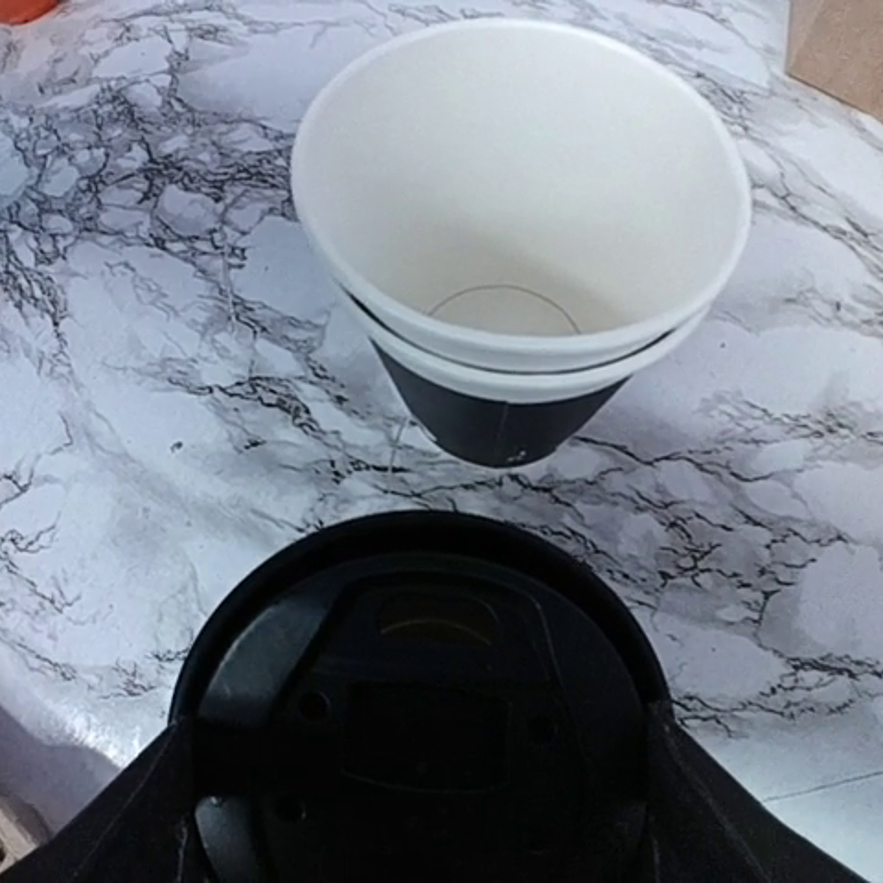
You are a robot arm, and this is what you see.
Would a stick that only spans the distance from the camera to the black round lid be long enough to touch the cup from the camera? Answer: No
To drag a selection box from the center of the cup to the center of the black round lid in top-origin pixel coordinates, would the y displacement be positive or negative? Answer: Positive
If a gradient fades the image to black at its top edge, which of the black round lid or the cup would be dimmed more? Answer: The cup
